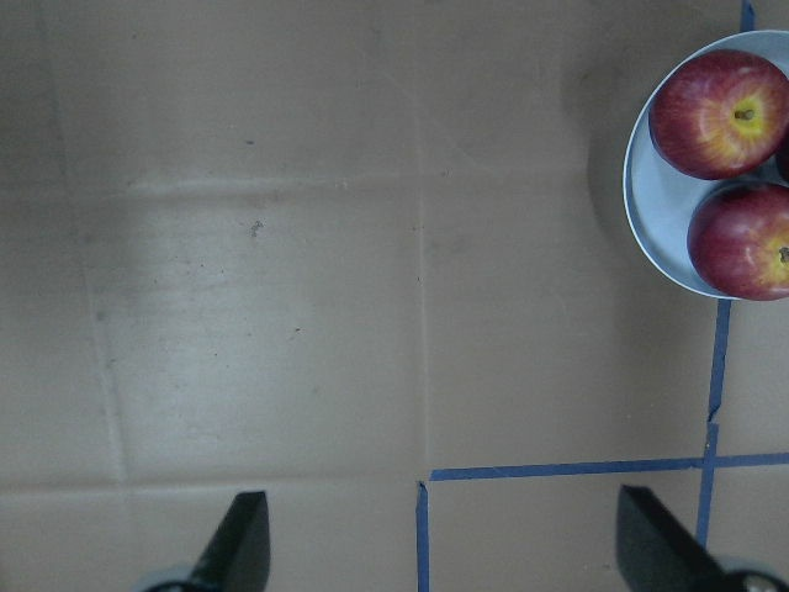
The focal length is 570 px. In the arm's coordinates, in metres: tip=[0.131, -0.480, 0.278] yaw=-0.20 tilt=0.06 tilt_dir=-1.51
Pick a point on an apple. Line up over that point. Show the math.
Apple: at (719, 114)
Spot straight below the gripper: (410, 316)
Offset right in the image ≈ 0.180 m
Offset up in the image ≈ 0.131 m
Image right, in the arm's axes = (cos(yaw), sin(yaw)) = (cos(-0.20), sin(-0.20)) = (0.980, -0.199)
Image up, in the arm's axes = (-sin(yaw), cos(yaw)) = (0.199, 0.980)
Move = offset right × image right + offset up × image up = 0.180 × (0.980, -0.199) + 0.131 × (0.199, 0.980) = (0.202, 0.093) m
Target = tip + move = (0.131, -0.480) + (0.202, 0.093) = (0.333, -0.387) m
Length of the move = √(0.202² + 0.093²) = 0.222 m
Lined up before moving (within 0.02 m)? 0.222 ≥ 0.02, so no
